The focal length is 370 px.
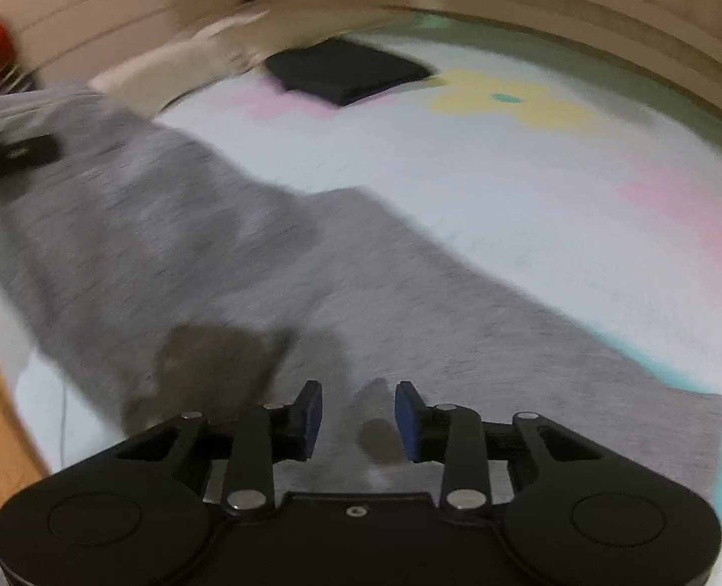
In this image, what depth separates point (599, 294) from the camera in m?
0.251

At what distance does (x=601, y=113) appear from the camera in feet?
1.654

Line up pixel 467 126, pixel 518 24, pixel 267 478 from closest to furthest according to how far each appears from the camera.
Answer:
1. pixel 267 478
2. pixel 467 126
3. pixel 518 24

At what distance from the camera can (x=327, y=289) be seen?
23.7cm

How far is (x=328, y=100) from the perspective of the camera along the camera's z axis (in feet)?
1.617

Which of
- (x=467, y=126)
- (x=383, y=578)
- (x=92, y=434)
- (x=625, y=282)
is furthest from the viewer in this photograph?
(x=467, y=126)

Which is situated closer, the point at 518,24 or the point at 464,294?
the point at 464,294

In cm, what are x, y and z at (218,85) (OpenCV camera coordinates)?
(-27.2, -40.6, 61.2)

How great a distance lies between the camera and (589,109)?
511 mm

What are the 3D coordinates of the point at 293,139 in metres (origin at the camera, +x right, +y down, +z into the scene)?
(-0.080, -0.186, 0.424)

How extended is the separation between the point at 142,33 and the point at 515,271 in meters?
1.014

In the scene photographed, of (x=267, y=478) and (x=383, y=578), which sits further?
(x=267, y=478)

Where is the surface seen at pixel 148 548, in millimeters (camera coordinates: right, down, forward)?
(-31, 37, 39)

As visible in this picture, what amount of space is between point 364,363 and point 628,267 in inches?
10.02

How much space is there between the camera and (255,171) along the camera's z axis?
1.252 ft

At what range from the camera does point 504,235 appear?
298 mm

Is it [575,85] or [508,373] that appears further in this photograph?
[575,85]

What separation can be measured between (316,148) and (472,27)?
0.867 metres

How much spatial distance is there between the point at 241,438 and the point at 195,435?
1.2cm

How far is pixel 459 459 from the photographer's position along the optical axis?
0.235 feet

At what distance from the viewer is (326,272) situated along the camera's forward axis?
0.247 meters

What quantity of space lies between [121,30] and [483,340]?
3.385 feet

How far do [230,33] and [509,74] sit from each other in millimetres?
618
